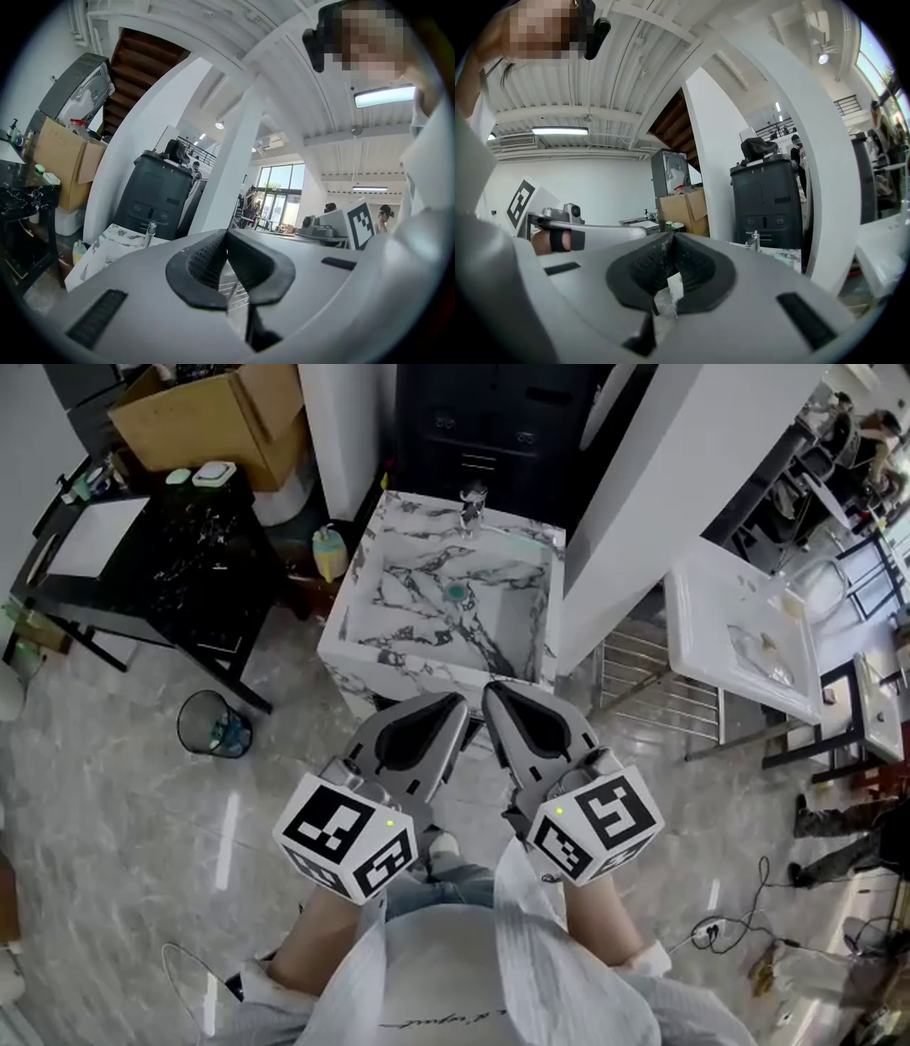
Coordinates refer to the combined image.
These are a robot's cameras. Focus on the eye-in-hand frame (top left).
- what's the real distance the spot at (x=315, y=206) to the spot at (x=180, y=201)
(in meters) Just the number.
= 5.595
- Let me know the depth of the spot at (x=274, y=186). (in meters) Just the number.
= 6.208
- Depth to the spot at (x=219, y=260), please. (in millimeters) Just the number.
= 89
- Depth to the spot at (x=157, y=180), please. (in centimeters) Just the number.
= 79.0
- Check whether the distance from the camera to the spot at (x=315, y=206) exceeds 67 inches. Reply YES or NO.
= YES
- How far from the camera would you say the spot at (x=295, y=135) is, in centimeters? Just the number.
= 168.7
